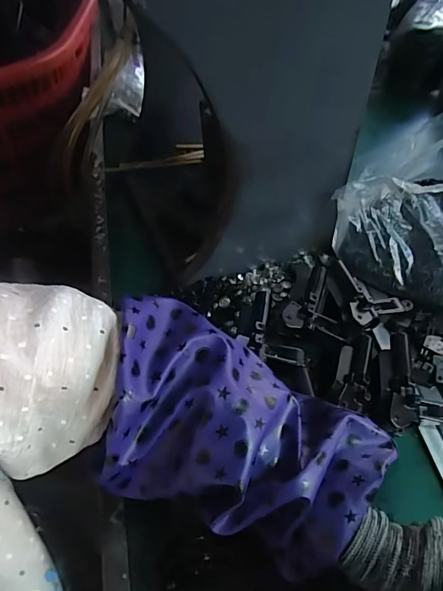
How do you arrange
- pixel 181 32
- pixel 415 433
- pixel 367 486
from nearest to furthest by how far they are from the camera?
pixel 367 486
pixel 415 433
pixel 181 32

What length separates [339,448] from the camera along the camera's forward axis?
0.267 m

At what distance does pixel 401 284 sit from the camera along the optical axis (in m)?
0.466

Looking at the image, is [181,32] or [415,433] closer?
[415,433]

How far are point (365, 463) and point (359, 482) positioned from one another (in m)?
0.017

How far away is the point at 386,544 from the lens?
0.792 feet

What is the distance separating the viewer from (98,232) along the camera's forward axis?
1.853ft

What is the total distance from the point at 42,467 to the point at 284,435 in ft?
0.498

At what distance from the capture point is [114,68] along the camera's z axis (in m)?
0.669

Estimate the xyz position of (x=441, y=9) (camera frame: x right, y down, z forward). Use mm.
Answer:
(401, -504, 790)

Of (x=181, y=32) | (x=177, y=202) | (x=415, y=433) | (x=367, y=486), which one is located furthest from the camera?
(x=177, y=202)

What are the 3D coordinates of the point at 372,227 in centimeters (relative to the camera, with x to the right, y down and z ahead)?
(16.7, -7.0, 45.7)

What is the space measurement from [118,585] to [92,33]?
3.174 ft

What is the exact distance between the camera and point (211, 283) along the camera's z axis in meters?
0.480

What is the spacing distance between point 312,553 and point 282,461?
0.058 metres

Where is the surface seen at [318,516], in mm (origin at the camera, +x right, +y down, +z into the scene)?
(60, 135, 241)

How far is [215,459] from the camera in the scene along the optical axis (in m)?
0.236

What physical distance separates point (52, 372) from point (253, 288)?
0.937 ft

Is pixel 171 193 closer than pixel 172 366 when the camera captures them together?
No

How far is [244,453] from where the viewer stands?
233 mm

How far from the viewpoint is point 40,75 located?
738 millimetres

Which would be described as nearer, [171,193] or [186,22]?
[186,22]

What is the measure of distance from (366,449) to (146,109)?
1.934 ft
